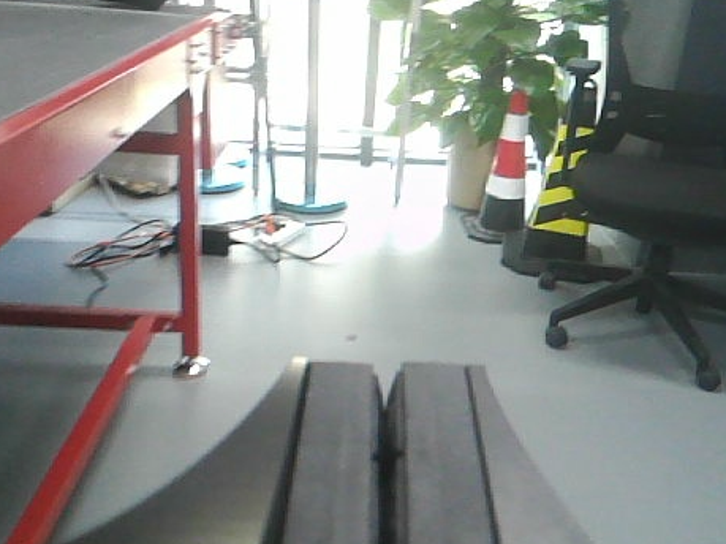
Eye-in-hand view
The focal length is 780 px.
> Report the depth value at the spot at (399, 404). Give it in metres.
0.1
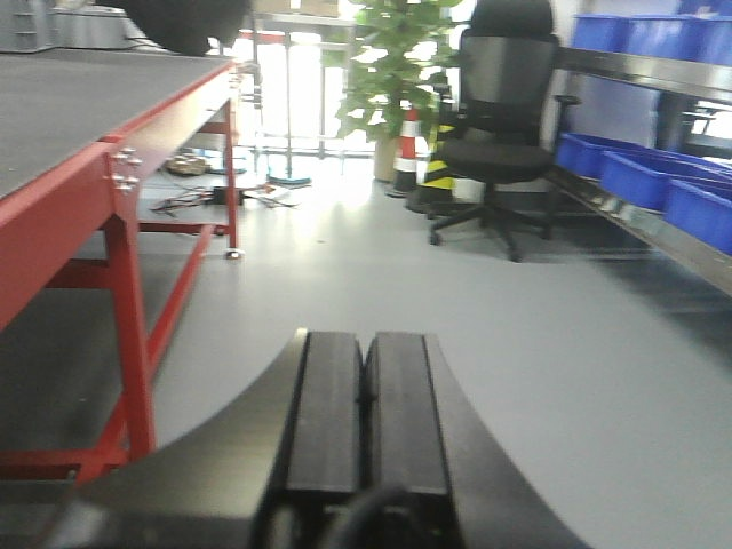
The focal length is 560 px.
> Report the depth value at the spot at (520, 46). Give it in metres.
2.7
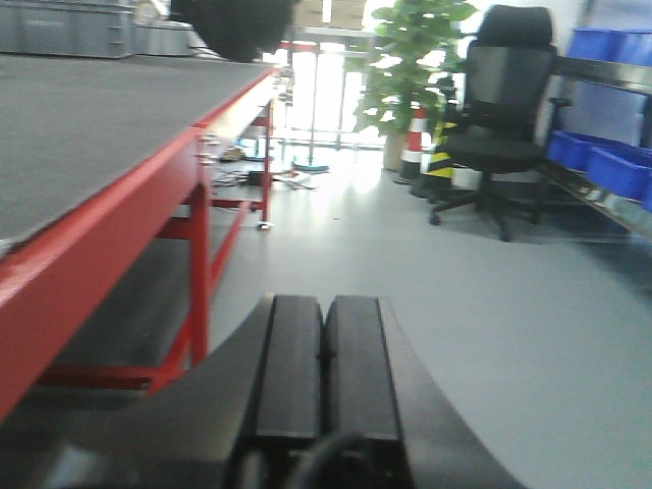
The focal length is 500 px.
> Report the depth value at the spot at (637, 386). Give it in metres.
1.5
